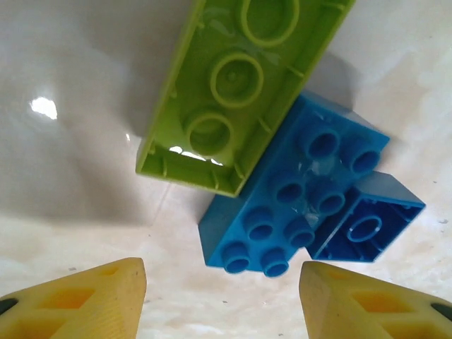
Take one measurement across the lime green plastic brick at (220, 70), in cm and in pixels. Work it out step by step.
Physical size ≈ 3.1 cm
Opposite edges: (179, 46), (288, 111)
Apparent size = √((288 − 179)² + (111 − 46)²) = 127 px
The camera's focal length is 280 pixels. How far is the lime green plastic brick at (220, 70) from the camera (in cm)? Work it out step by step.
Distance from the camera = focal length × physical size / apparent size = 280 × 3.1 / 127 = 6.8 cm
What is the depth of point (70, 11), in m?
0.063
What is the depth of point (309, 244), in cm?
9.3
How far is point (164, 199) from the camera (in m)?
0.100
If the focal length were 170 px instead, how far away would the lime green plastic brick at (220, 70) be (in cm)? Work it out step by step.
Distance from the camera = focal length × physical size / apparent size = 170 × 3.1 / 127 = 4.1 cm
